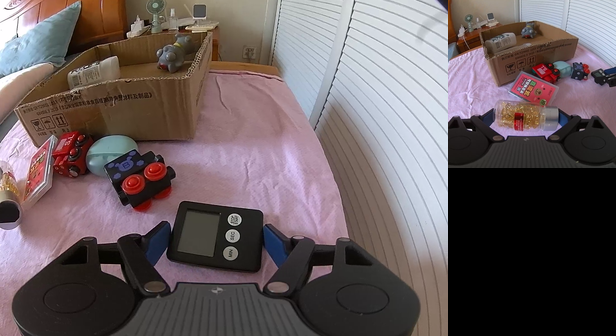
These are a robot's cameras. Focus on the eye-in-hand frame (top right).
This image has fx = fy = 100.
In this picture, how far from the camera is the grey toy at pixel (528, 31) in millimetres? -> 339 mm
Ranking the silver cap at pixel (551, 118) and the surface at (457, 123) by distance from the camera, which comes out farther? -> the silver cap at pixel (551, 118)
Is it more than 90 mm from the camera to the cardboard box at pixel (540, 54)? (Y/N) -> Y
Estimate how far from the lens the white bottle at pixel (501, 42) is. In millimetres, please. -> 249 mm
